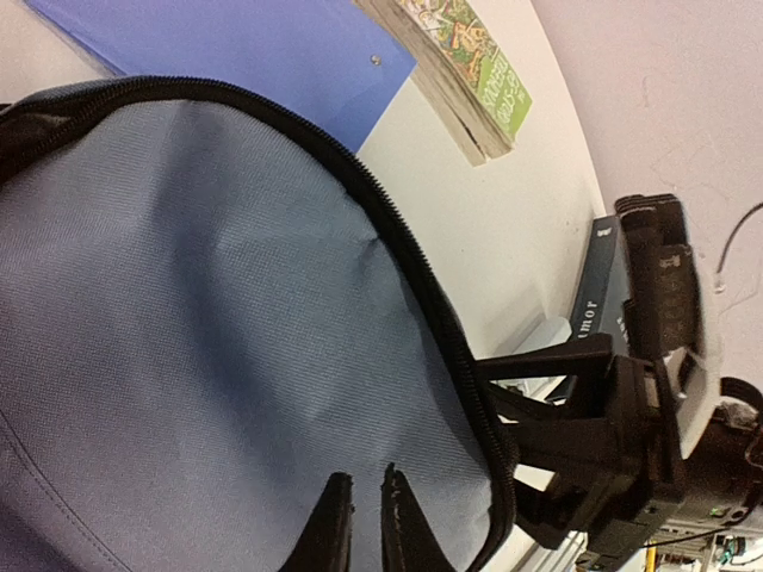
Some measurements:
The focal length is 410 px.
From the camera's spot, on which side of the blue folder at [314, 56] should I tell someone to look for the black zip at [93, 104], right or left? Format: JSON
Answer: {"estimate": "left"}
A robot must reject the incorrect claim about distance to the camera. Which does it reject: the black zip at [93, 104] is nearer or the blue folder at [314, 56] is nearer? Format: JSON
Answer: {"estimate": "the blue folder is nearer"}
If a torch held at the camera lights two identical objects, which ends up lit more weakly, the blue folder at [314, 56] or the black zip at [93, 104]? Format: JSON
Answer: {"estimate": "the blue folder"}
Is a right pan the correct fix for the black zip at [93, 104] being off-centre? Format: JSON
Answer: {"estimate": "no"}
